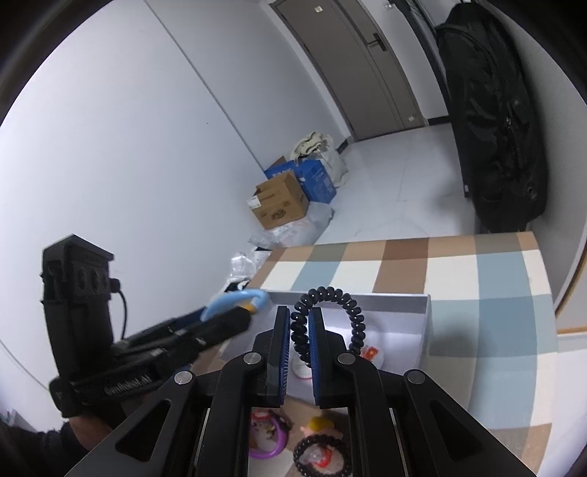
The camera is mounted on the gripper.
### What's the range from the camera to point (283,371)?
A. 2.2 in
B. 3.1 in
B. 3.1 in

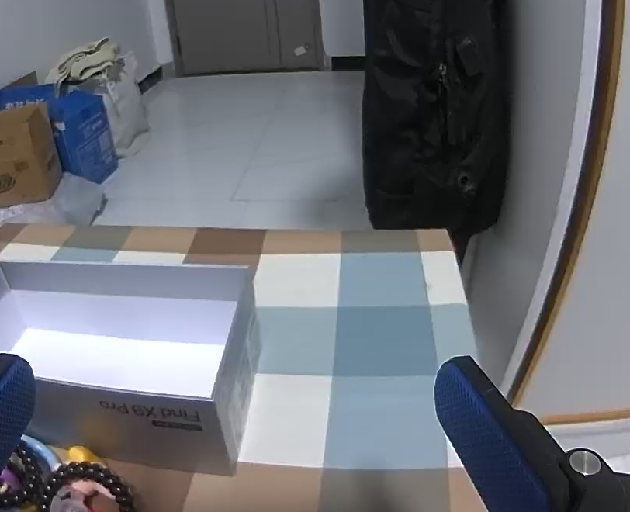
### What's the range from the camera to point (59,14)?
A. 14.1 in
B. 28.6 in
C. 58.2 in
C. 58.2 in

